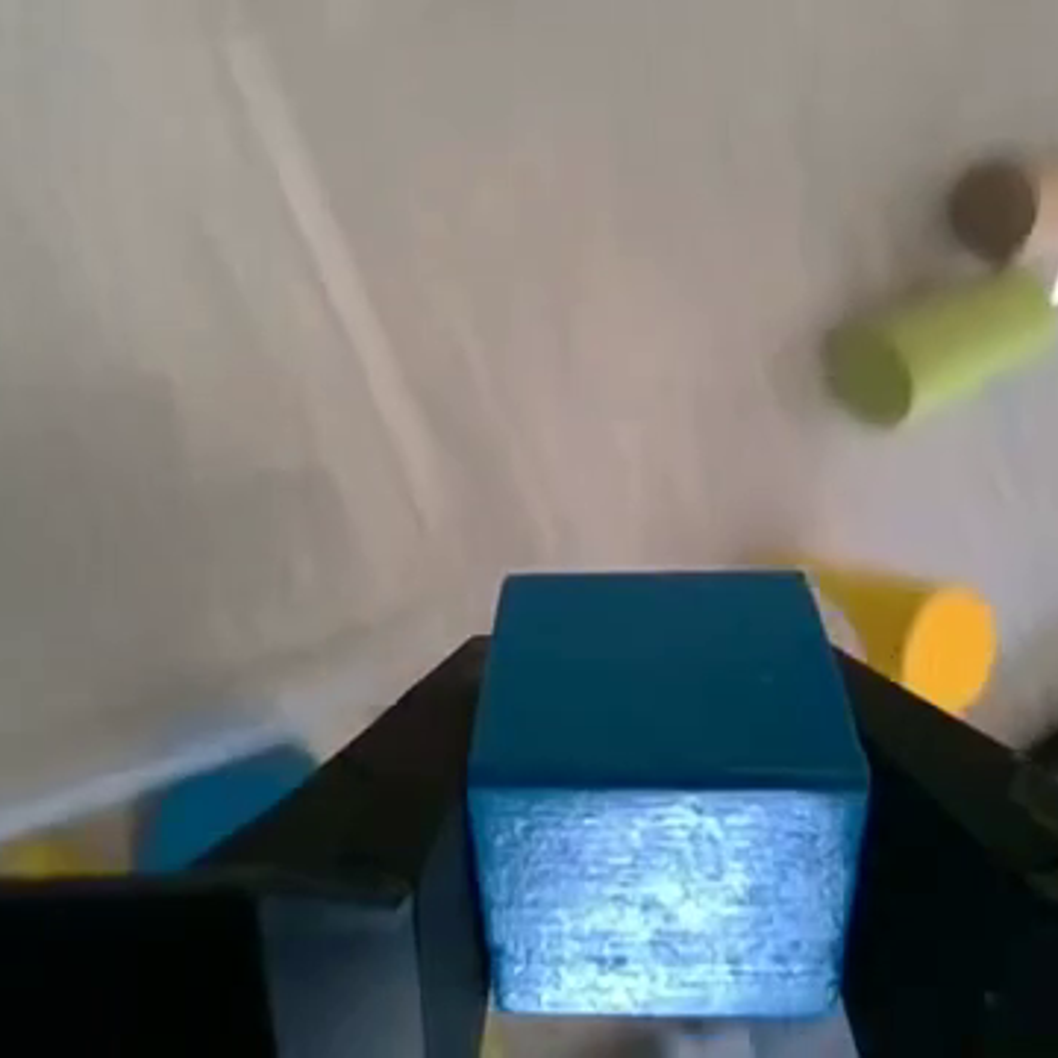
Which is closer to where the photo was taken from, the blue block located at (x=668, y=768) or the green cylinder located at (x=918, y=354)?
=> blue block
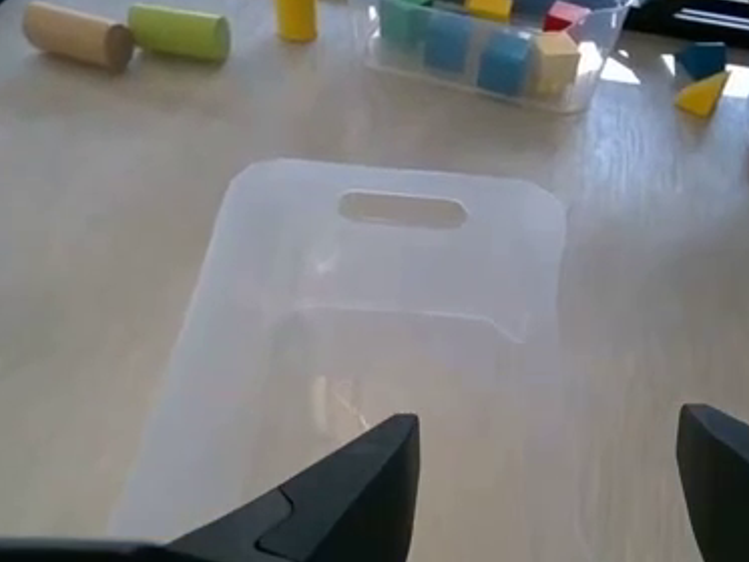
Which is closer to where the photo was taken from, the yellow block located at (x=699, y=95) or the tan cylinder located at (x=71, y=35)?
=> tan cylinder
